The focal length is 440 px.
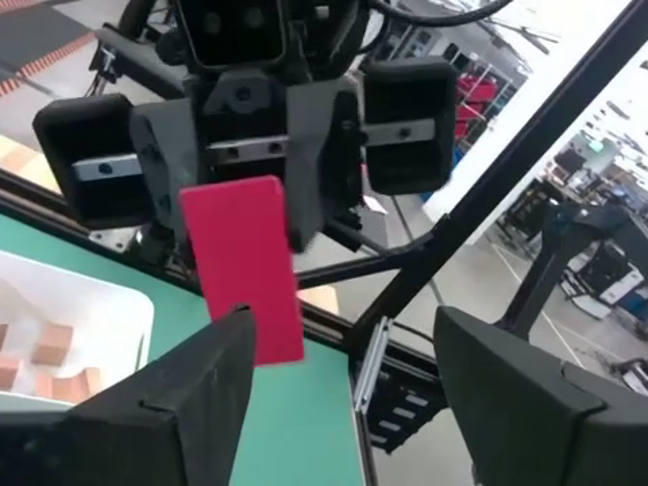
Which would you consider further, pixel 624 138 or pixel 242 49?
pixel 624 138

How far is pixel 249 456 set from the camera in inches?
19.34

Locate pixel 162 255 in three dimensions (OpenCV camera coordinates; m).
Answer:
(-0.234, 0.018, 0.623)

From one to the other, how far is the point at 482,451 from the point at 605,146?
5.187m

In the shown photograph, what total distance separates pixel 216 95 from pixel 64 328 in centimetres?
37.8

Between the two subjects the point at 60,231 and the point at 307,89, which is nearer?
the point at 307,89

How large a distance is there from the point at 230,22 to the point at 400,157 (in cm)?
9.7

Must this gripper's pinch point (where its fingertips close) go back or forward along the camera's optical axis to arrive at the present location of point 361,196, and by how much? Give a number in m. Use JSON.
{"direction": "forward", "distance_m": 0.096}

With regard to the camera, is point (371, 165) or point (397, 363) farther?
point (397, 363)

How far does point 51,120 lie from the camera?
180 millimetres

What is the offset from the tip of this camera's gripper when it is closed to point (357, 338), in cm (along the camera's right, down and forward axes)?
(4.8, 13.9, 62.2)

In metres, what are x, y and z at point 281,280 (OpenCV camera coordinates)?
(-0.013, 0.011, 0.131)

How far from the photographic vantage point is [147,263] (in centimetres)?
61.8

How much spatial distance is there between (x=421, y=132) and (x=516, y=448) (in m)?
0.154

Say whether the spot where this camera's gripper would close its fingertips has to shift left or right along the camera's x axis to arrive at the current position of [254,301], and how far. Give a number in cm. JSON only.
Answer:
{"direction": "left", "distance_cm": 2.7}

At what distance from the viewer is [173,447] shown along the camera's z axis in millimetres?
57

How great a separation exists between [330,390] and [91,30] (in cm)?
379.8

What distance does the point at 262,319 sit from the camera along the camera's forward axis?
5.21 inches

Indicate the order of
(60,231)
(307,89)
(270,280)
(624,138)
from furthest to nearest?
1. (624,138)
2. (60,231)
3. (307,89)
4. (270,280)

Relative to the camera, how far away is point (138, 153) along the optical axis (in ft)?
0.603

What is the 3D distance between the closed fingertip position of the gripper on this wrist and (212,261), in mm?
46

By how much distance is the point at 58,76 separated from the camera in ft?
8.450

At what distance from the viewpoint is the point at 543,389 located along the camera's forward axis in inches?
2.61

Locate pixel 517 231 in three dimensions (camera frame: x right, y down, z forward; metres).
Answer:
(2.381, -0.142, 5.474)

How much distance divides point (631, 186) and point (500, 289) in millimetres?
1566

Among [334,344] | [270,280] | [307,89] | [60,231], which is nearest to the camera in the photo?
[270,280]

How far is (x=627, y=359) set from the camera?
13.876 ft
